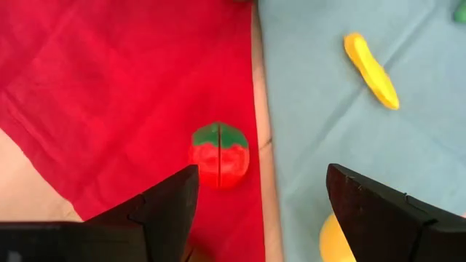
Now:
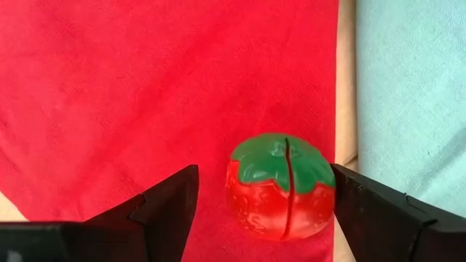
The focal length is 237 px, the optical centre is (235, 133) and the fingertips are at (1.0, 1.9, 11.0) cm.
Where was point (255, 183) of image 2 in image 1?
[201, 147]
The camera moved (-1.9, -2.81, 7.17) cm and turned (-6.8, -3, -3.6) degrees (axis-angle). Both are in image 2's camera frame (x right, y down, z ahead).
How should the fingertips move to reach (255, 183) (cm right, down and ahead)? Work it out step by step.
Match in image 1: (201, 147)
Lens distortion: small
With the camera's turn undone = (201, 147) rotated by (6.8, 3, 3.6) degrees = (214, 117)
Shift in y = 117 - 183 = -66 px
Pixels from centre = 117 - 133 = -16 px
Depth = (focal length * move down - pixels from centre * move ahead) / shift = (237 * (-2.81) - (-16) * 7.17) / (-66) = (-665.97 - (-114.72)) / (-66) = -551.25 / (-66) = 8.4 cm
Right of the camera = (x - centre x) * depth / focal length = (255 - 235) * 8.4 / 237 = 0.7 cm
Down from the camera = (y - centre y) * depth / focal length = (183 - 133) * 8.4 / 237 = 1.8 cm
From the fingertips = (right, down, depth) - fingertips = (0.7, 1.8, 8.4) - (1.0, 1.9, 11.0) = (-0.3, -0.1, -2.6) cm
Between the fingers? maybe
